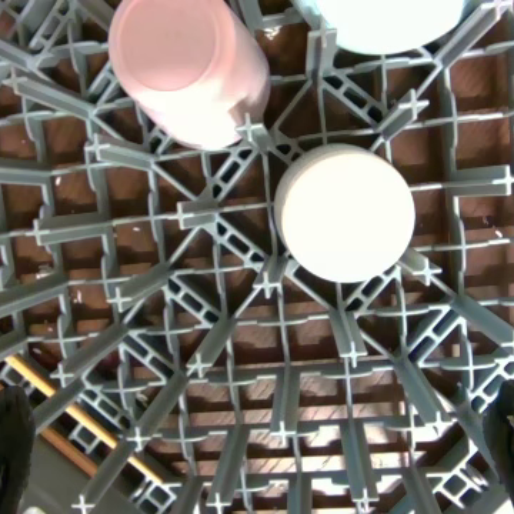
Getting the fingertips onto the pink cup requires moving 2.6 centimetres to the left, 6.2 centimetres up and 13.6 centimetres forward.
